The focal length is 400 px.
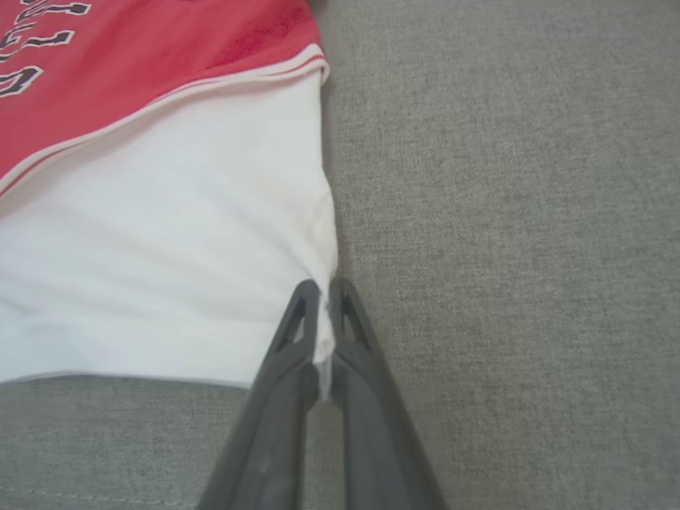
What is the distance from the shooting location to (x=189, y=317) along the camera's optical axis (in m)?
0.121

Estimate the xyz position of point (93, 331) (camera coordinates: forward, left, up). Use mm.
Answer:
(125, 78, -24)

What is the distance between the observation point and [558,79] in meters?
0.133

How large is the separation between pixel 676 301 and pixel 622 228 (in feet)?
0.075

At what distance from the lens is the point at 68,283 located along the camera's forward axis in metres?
0.130

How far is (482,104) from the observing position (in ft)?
0.440

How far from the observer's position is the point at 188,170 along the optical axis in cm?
13.7

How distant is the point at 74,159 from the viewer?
0.480ft

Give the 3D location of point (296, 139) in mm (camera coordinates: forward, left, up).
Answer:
(138, 15, 40)

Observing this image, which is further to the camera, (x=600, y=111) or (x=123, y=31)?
(x=123, y=31)

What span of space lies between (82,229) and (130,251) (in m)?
0.022

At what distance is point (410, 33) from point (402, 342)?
118 millimetres

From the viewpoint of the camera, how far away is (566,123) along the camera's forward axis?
12.6cm

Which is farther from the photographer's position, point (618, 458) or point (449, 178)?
point (449, 178)

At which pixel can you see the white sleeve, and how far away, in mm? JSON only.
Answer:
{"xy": [142, 266], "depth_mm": 127}

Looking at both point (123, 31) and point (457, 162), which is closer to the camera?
point (457, 162)

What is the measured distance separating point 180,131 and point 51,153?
1.96 inches

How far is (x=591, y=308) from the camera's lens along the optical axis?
0.346 ft
